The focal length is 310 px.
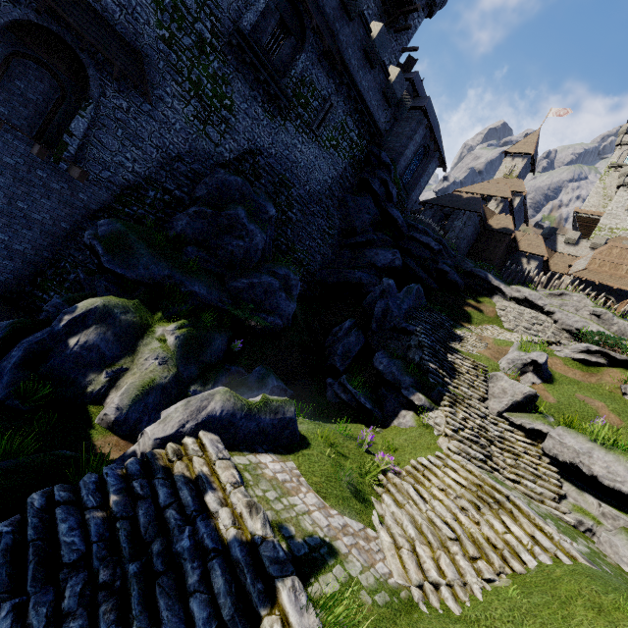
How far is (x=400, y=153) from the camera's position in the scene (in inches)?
1025

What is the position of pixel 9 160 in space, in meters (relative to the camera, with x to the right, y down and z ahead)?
(-11.67, -5.88, 12.03)

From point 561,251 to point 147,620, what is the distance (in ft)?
189

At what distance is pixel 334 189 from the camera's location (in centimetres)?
2288

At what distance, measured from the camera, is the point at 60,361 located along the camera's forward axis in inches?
347

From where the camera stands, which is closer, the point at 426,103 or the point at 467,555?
the point at 467,555

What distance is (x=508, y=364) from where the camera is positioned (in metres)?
16.0

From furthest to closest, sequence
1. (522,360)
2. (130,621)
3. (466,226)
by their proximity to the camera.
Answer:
1. (466,226)
2. (522,360)
3. (130,621)

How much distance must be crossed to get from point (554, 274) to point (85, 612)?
43.4 metres

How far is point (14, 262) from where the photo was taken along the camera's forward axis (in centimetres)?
1327

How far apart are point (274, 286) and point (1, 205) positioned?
11318 mm

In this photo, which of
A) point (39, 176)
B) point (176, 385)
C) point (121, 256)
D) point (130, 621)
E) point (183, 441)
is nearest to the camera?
point (130, 621)

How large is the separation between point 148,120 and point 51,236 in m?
6.79

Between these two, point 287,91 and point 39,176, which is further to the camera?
point 287,91

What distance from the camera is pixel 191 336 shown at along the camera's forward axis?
38.1 ft

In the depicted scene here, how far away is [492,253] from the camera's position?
33.3 m

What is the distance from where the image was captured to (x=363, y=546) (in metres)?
6.16

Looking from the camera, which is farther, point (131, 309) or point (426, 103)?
point (426, 103)

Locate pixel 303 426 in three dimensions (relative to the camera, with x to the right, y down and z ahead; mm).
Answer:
(-319, 3483, 9734)

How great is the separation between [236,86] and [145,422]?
1652 centimetres

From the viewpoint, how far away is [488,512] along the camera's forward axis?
751cm

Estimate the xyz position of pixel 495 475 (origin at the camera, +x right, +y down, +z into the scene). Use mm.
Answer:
(5667, 5052, 9828)

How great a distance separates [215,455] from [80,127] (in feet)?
47.8
